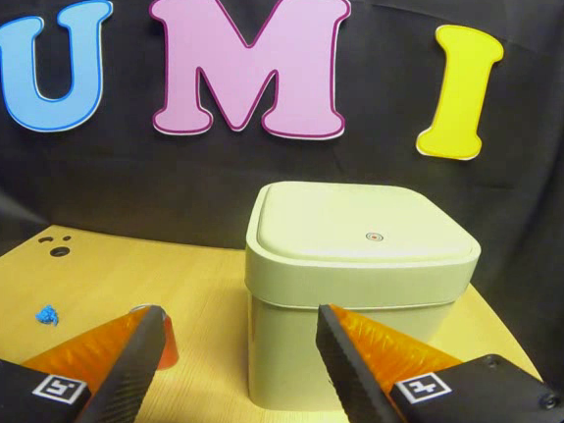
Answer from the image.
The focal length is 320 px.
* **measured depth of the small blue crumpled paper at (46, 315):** 423 millimetres
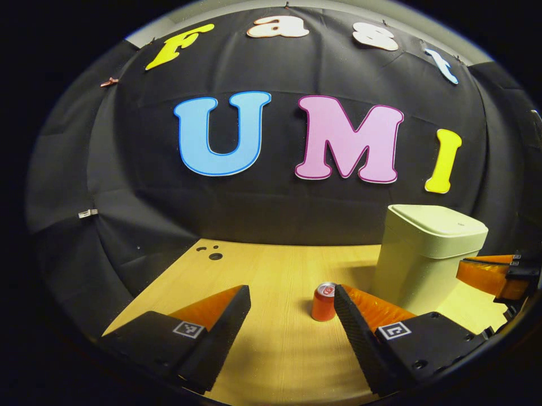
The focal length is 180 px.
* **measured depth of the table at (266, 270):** 556 millimetres
